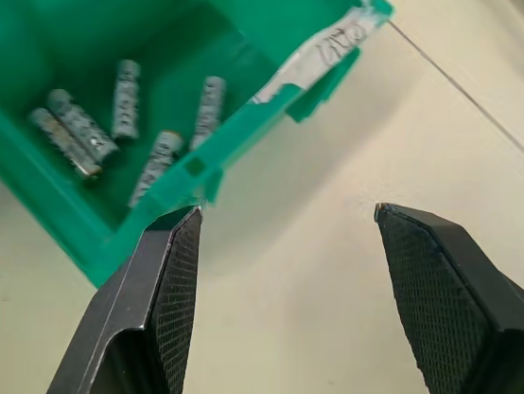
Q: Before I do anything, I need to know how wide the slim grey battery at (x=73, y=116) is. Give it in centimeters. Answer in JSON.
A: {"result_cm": 1.3}
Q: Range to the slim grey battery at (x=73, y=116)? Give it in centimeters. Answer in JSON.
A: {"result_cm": 19.9}
